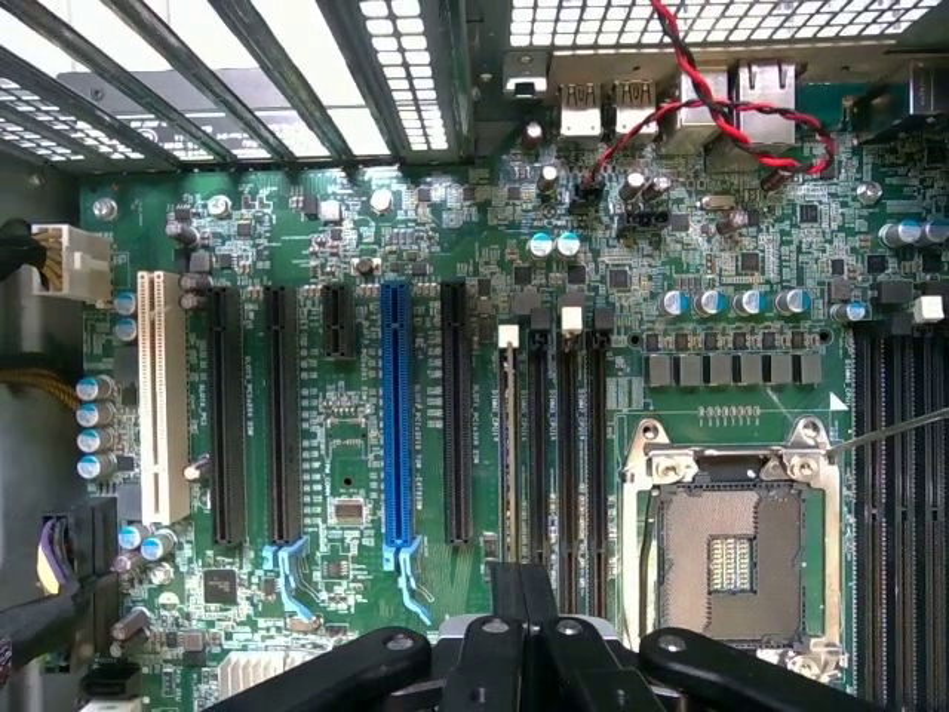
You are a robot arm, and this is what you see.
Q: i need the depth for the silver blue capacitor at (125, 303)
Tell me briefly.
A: From the lens, the silver blue capacitor at (125, 303) is about 202 mm away.
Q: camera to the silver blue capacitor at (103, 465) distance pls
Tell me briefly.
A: The silver blue capacitor at (103, 465) has a depth from the camera of 204 mm.
